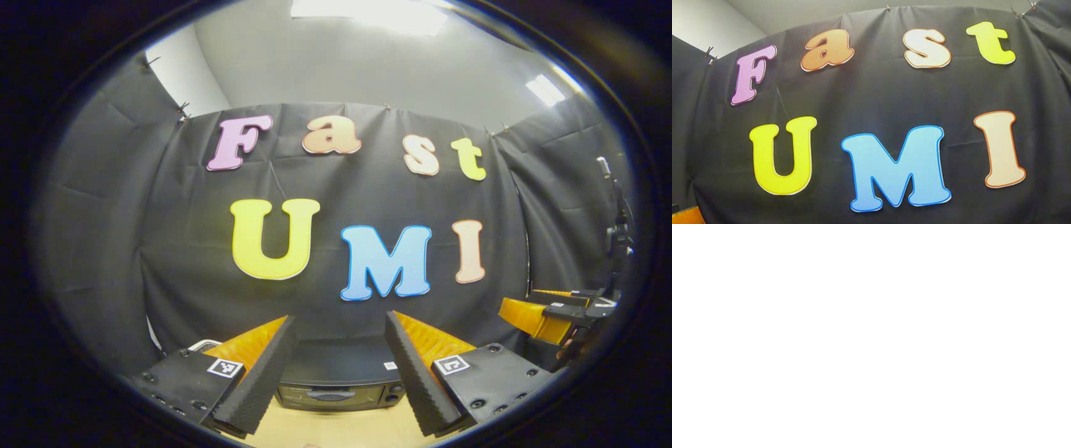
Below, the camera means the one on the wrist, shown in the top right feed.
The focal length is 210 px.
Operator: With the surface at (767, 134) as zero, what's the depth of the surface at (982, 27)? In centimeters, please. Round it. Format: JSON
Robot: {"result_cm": 17}
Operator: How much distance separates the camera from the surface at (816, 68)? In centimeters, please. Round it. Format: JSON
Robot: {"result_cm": 88}
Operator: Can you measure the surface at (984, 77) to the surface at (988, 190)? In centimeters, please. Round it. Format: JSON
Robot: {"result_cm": 54}
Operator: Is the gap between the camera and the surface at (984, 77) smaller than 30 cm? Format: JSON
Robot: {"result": false}
